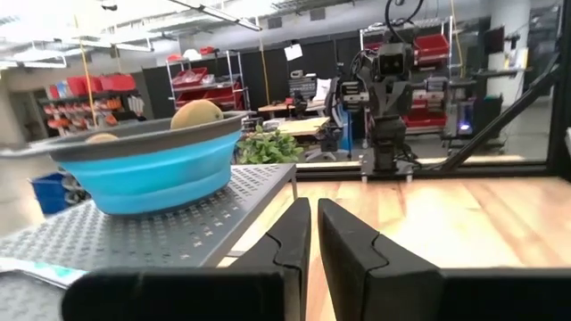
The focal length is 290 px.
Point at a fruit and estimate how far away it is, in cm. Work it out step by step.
Pixel: (199, 112)
Endpoints: (172, 117), (218, 108)
Size in the image = sqrt((218 - 172)^2 + (117 - 108)^2) = 47 px
Real size: about 5.7 cm
Distance from the camera = focal length * real size / size in the image = 290 * 5.7 / 47 = 35.2 cm
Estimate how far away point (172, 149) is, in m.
0.236
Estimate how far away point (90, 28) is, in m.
4.223
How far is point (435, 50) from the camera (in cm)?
356.0
